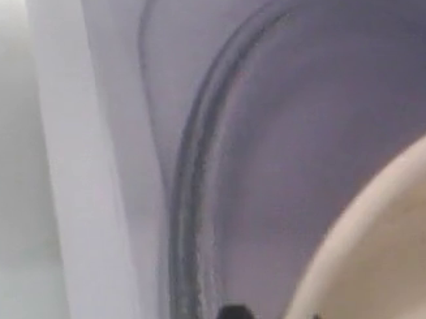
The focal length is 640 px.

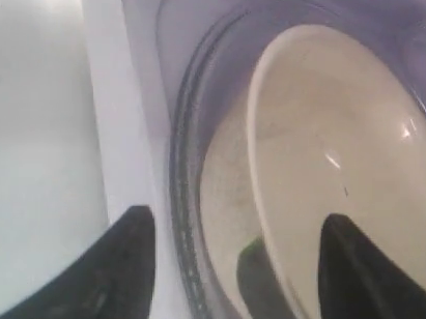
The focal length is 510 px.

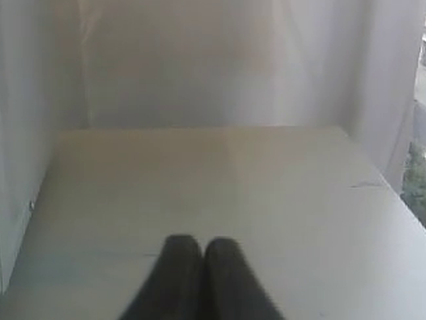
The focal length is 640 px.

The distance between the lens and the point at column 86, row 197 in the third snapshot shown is five hundred seventy-six millimetres.
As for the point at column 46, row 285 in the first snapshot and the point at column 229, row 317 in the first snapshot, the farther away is the point at column 46, row 285 in the first snapshot.
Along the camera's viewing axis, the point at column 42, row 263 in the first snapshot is one hundred seventy-five millimetres out.
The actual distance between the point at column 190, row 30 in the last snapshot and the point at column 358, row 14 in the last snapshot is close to one hundred eighty-one millimetres.
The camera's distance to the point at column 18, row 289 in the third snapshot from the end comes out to one hundred sixty-eight millimetres.
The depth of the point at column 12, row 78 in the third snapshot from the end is one hundred ninety-two millimetres.
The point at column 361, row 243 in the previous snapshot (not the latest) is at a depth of one hundred one millimetres.
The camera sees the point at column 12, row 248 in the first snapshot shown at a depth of one hundred seventy-one millimetres.
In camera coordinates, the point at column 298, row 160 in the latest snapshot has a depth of six hundred fifty-eight millimetres.
